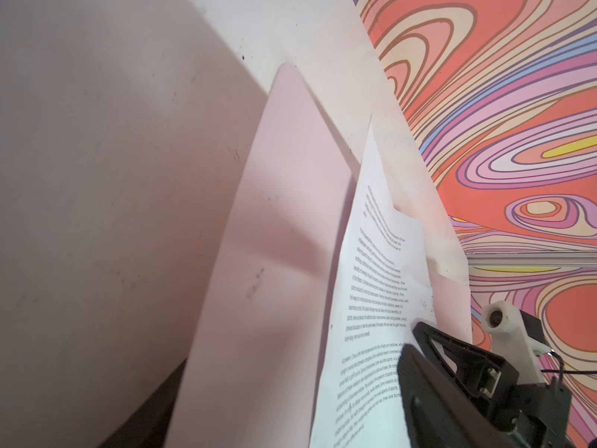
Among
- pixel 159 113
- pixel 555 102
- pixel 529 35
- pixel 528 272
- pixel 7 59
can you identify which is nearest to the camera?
pixel 7 59

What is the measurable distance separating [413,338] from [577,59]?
1.289 ft

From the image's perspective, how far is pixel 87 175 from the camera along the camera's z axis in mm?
84

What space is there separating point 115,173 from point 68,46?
39 millimetres

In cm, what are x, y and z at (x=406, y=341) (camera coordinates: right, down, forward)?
(11.3, 11.4, 26.2)

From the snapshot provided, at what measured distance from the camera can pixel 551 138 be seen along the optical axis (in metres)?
0.418

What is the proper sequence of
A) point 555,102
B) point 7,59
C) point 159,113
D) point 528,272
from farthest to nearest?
point 528,272 → point 555,102 → point 159,113 → point 7,59

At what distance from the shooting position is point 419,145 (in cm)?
48.1

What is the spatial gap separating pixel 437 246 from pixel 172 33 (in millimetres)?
505

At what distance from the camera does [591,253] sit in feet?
2.231

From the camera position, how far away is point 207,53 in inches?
4.80

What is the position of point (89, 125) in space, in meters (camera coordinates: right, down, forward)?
(-0.071, -0.031, 0.085)

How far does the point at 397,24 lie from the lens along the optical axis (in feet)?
1.036

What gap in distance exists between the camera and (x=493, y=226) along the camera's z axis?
680 mm

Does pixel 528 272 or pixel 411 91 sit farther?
pixel 528 272

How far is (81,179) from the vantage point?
83 millimetres

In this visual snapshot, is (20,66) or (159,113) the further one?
(159,113)

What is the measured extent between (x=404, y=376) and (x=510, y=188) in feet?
2.060

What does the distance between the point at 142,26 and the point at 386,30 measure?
0.330 m

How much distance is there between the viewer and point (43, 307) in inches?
2.94

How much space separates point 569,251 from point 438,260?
1.817 ft

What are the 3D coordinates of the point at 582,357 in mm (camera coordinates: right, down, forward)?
(718, 313, 626)

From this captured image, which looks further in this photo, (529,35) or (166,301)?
(529,35)
